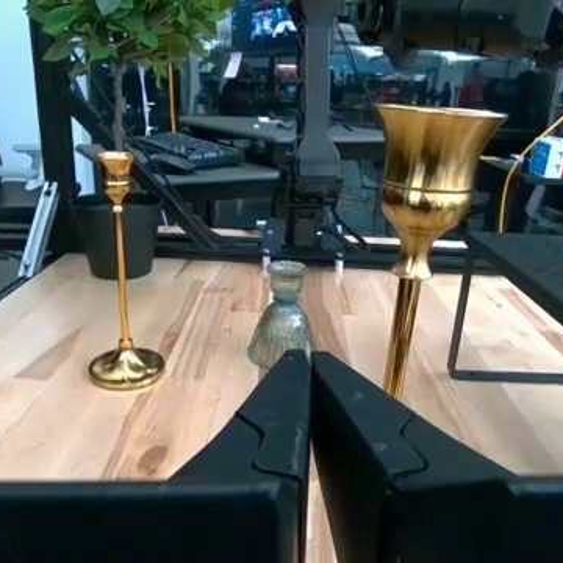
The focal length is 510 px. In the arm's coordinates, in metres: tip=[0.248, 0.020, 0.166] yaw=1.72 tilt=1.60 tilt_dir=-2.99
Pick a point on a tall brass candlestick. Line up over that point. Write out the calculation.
Tall brass candlestick: pixel (127, 368)
Where the gripper would land: below the picture
Gap right in the picture ~ -0.133 m
Gap up in the picture ~ 0.303 m
Picture right, in the arm's axes = (cos(yaw), sin(yaw)) = (cos(1.72), sin(1.72)) = (-0.149, 0.989)
Picture up, in the arm's axes = (-sin(yaw), cos(yaw)) = (-0.989, -0.149)
Move = gap right * picture right + gap up * picture up = -0.133 * (-0.149, 0.989) + 0.303 * (-0.989, -0.149) = (-0.280, -0.177) m
New position = tip + move = (0.248, 0.020) + (-0.280, -0.177) = (-0.032, -0.157) m
Distance to move = sqrt((-0.280)**2 + (-0.177)**2) = 0.331 m
Already lined up (within 0.02 m)? 0.331 >= 0.02, so no
